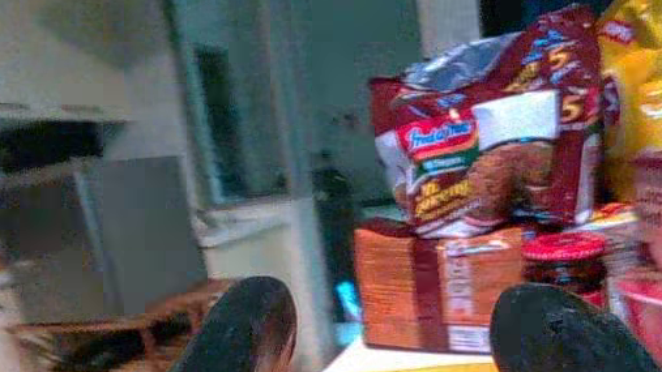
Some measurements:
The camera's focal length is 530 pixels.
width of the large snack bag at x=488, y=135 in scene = 18.2 cm
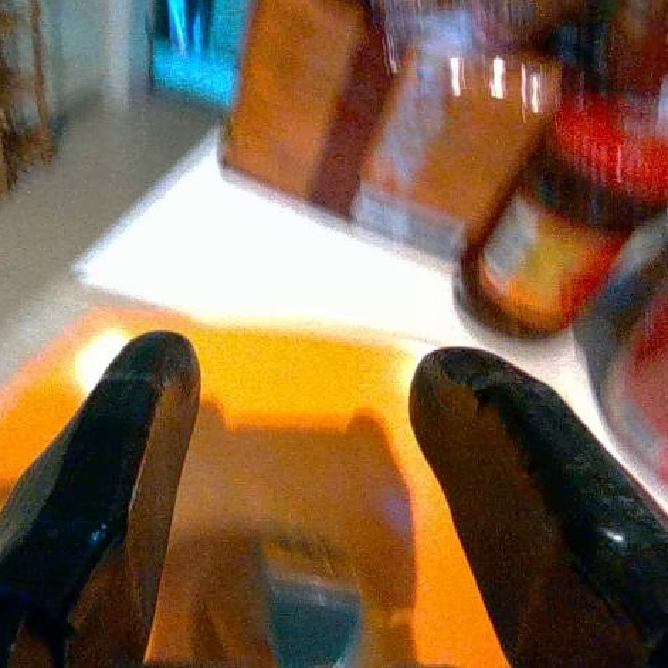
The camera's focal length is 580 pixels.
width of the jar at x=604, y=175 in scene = 5.1 cm
